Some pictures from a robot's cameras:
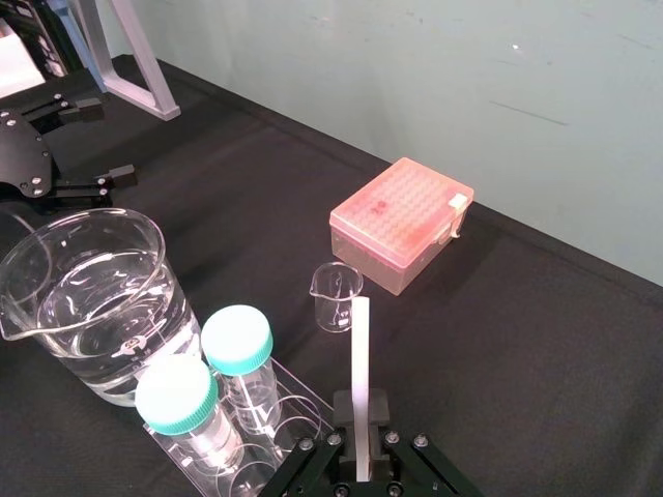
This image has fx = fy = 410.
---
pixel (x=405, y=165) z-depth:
40.6 cm.
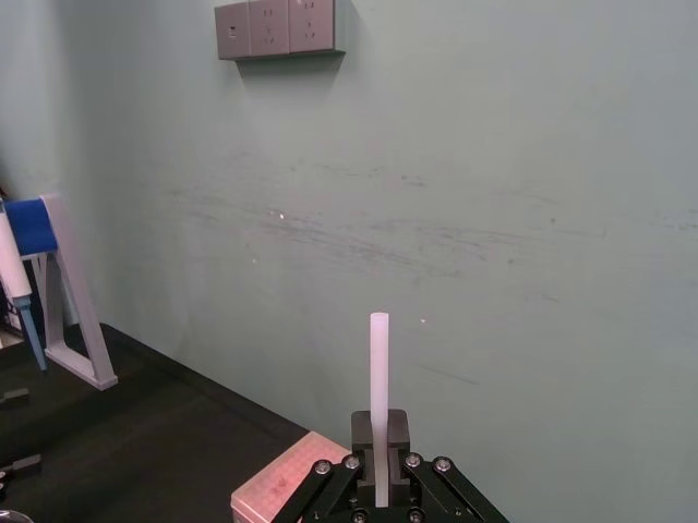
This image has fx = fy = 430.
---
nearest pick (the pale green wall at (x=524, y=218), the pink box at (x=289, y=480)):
The pink box.
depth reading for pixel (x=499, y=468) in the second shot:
73.3 cm.
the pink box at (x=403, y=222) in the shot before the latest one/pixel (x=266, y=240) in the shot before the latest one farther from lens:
Pixel (x=266, y=240) in the shot before the latest one.
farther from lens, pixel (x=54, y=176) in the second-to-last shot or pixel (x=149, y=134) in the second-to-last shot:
Pixel (x=149, y=134) in the second-to-last shot.
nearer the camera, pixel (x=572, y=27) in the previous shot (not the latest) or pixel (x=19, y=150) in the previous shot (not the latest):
Pixel (x=19, y=150) in the previous shot (not the latest).
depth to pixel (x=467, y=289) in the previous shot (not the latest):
37.2 cm.
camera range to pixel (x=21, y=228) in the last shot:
54.5 cm.
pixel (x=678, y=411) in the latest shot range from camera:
56.0 cm.
